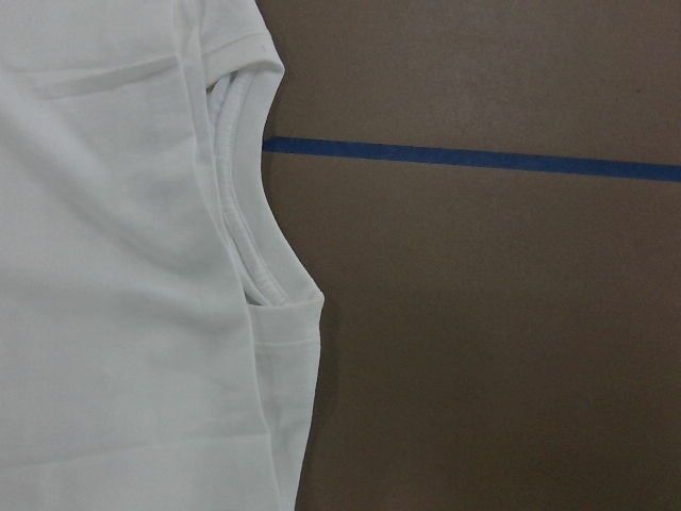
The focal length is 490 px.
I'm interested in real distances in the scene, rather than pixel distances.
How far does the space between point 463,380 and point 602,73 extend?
0.681ft

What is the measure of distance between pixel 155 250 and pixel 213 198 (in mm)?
44

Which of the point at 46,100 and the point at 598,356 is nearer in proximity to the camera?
the point at 598,356

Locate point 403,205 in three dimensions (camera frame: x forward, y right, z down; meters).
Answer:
(0.291, 0.037, -0.028)

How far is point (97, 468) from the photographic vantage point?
0.860 feet

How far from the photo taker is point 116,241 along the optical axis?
284 millimetres

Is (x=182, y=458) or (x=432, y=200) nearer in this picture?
(x=182, y=458)

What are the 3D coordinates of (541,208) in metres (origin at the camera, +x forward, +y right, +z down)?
(0.289, 0.117, -0.027)

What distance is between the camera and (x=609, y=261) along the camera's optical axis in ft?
0.927

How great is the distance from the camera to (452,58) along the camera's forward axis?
0.309 metres

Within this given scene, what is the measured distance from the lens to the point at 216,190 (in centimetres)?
28.6

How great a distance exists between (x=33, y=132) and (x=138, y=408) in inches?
7.01

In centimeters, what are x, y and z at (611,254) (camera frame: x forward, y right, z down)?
(28.3, 15.5, 0.1)

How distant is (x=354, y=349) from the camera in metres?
0.276

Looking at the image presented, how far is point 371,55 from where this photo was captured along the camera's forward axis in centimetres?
31.0

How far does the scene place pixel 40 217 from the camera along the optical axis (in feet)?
0.944

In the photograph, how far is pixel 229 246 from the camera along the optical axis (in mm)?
282

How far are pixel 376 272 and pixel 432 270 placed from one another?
0.032 m

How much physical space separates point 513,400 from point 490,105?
174 mm

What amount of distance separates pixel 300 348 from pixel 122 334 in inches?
3.93

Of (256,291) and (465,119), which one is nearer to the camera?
(256,291)
